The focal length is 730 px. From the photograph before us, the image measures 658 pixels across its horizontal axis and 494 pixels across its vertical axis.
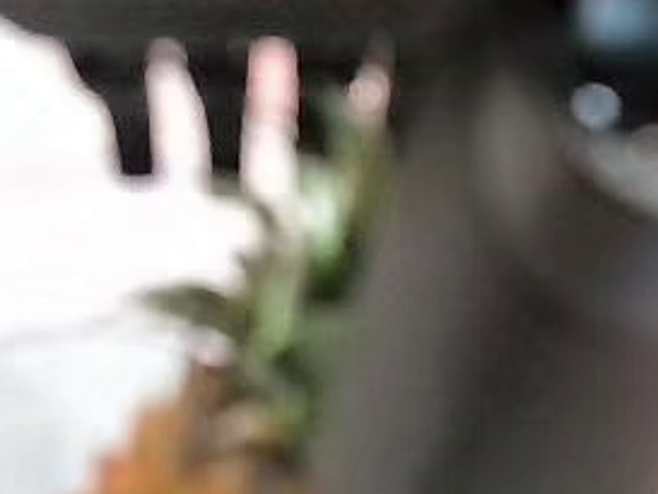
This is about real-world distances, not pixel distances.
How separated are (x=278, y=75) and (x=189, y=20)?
75 millimetres

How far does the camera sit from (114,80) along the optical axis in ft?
0.47

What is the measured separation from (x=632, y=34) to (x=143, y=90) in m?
0.11

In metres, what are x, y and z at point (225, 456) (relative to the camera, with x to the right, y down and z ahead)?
(-0.023, 0.046, 0.156)

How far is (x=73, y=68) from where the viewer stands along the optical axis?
0.461ft

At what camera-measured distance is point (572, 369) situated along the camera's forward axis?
56mm

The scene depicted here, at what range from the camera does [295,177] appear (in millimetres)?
145

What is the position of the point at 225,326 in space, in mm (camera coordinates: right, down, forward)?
(-22, 17, 155)

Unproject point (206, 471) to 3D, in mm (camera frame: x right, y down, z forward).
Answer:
(-27, 49, 157)

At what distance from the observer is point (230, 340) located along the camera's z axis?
0.505 feet

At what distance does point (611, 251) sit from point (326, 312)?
0.329 ft

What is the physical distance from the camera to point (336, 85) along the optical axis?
0.14 metres

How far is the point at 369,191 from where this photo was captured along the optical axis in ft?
0.47

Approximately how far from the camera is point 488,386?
2.43 inches

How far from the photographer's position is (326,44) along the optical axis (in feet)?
0.23
